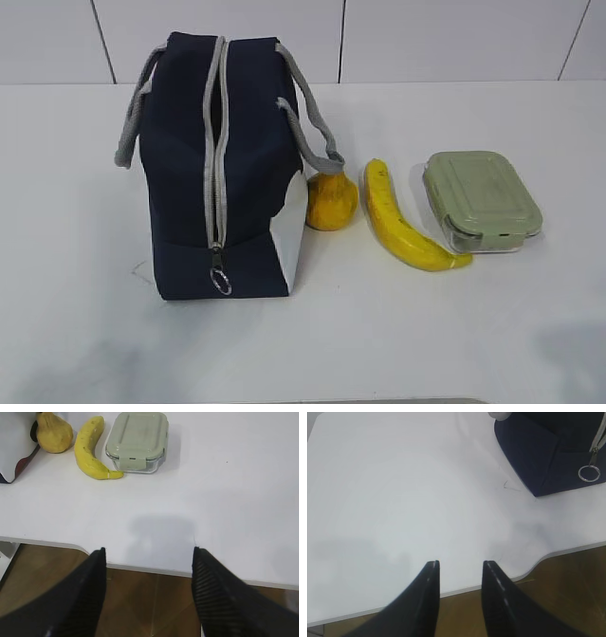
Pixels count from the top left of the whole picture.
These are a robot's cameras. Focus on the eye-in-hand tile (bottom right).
Tell me the distance from the viewpoint to the surface at (467, 520). In centimetres, please. Digits only.
=> 43.0
Tell me the distance from the viewpoint to the surface at (532, 505). In centimetres, please. Digits only.
=> 43.8
Tell me the distance from the viewpoint to the surface at (326, 504). In centimetres, please. Digits only.
=> 48.2
Tell me the distance from the viewpoint to the surface at (330, 515). In centimetres, please. Digits only.
=> 46.4
